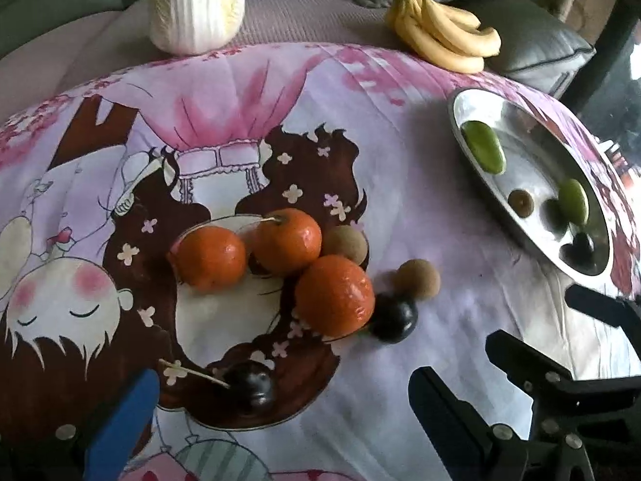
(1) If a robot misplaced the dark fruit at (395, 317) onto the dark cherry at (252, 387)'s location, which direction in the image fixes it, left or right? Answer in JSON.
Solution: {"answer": "right"}
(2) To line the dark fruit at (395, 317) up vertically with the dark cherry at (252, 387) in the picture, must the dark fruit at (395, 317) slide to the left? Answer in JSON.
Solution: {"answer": "yes"}
